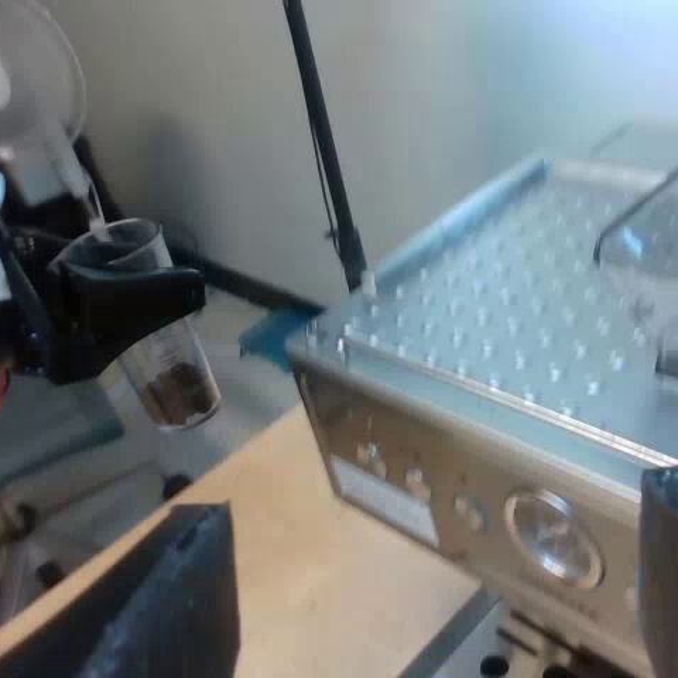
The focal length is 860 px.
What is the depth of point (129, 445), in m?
2.053
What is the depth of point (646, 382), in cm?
33.2
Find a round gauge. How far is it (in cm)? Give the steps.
Location: (541, 523)
Edge pixels: (520, 491), (586, 588)
Size in pixels = √((586 - 520)² + (588 - 491)²) = 117 px
True size ≈ 4.5 cm
Depth = focal length · true size / size in pixels = 860 · 4.5 / 117 = 33.1 cm
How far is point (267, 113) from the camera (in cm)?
195.9
